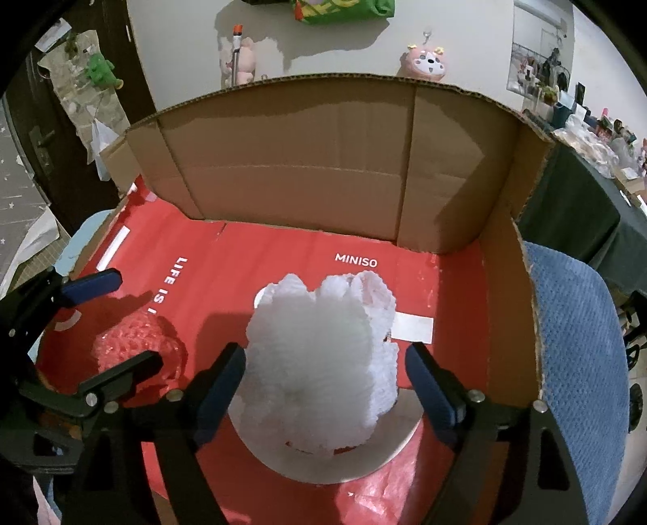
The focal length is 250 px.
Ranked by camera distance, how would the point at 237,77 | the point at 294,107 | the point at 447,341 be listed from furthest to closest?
the point at 237,77
the point at 447,341
the point at 294,107

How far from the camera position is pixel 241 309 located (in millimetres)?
186

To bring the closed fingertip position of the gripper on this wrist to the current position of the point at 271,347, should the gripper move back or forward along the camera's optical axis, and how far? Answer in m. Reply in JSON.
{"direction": "back", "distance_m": 0.025}

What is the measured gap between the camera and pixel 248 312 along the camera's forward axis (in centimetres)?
18.4

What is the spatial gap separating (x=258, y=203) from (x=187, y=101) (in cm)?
11.8

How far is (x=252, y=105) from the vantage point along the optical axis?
0.440ft

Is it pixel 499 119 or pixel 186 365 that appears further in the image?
pixel 186 365

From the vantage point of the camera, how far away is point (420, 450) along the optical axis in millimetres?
119

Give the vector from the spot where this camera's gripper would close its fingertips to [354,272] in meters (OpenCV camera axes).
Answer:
(0.023, -0.043, 0.067)

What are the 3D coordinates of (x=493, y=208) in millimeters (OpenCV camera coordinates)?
(121, -51, 142)

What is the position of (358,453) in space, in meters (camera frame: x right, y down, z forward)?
(0.021, 0.105, 0.123)

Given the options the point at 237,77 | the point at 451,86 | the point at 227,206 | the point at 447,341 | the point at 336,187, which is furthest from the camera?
the point at 237,77

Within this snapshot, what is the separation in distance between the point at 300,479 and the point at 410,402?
0.086 metres

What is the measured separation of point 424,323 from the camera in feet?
0.554

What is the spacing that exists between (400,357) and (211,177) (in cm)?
22.1

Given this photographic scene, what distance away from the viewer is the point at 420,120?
11.5cm

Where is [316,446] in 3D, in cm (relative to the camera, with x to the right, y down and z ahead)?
(-0.4, 7.4, 9.2)

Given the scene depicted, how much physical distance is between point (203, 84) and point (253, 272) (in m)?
1.246

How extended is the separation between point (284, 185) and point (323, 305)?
0.416 feet

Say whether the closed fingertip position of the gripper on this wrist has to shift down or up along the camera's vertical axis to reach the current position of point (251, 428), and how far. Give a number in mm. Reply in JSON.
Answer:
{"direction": "down", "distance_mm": 60}

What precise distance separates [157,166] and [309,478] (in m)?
0.305

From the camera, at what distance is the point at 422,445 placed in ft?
0.393

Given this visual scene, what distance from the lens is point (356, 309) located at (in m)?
0.102

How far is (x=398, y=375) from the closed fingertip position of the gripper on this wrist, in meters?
0.058

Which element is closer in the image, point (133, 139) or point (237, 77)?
point (133, 139)

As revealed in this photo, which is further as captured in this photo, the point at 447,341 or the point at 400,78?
the point at 447,341

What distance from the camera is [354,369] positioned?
95mm
